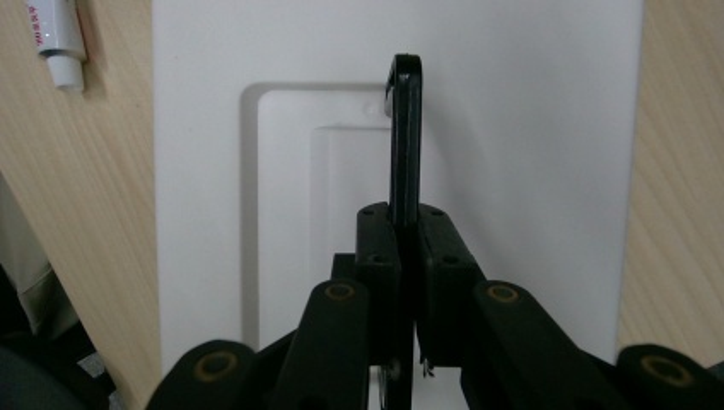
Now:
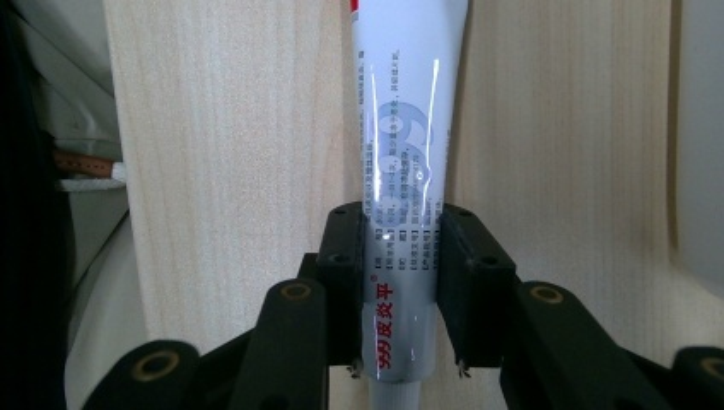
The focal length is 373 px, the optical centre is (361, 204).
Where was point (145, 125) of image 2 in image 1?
out of view
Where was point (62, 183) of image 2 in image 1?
out of view
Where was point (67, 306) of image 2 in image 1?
out of view
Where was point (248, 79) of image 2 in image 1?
out of view
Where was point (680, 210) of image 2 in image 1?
out of view
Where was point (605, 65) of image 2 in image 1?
out of view
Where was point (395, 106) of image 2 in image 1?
out of view
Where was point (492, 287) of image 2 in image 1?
on the gripper
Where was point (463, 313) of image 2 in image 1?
on the gripper
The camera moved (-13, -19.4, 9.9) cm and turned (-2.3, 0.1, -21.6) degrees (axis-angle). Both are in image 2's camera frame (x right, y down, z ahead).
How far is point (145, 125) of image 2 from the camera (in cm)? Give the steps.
In image 1: out of view, so can't triangulate
Depth ≈ 11.3 cm
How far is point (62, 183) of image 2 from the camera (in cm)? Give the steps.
In image 1: out of view, so can't triangulate
Depth ≈ 19.1 cm
